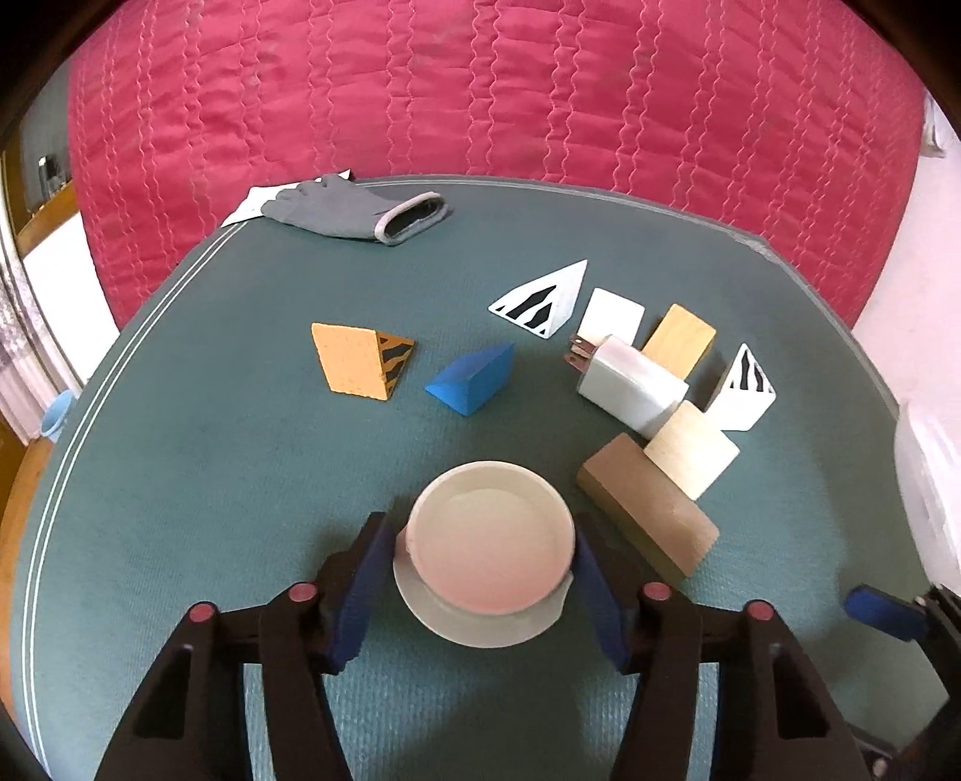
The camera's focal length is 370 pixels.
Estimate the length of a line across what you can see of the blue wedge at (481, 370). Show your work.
True size ~ 3.9 cm
Opposite edges: (444, 404), (511, 343)
Apparent size = sqrt((511 - 444)**2 + (404 - 343)**2) = 91 px
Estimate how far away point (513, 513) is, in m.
0.114
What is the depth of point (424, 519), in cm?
11.0
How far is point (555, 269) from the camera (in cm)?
25.0
